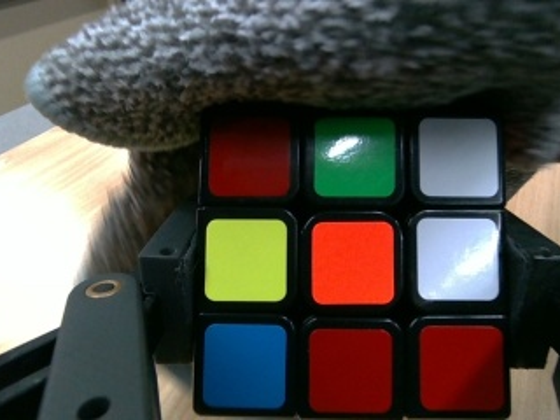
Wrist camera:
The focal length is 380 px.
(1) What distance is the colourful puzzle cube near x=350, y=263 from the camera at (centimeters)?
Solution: 7.9 centimeters
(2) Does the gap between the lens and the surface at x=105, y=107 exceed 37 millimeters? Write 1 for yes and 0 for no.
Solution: 1
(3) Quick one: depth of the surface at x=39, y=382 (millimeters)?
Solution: 66 millimeters
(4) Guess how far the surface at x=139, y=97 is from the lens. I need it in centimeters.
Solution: 8.8 centimeters
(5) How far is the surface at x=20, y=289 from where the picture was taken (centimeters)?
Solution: 27.7 centimeters
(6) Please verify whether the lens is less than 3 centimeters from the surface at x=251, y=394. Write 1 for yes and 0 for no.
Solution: 0
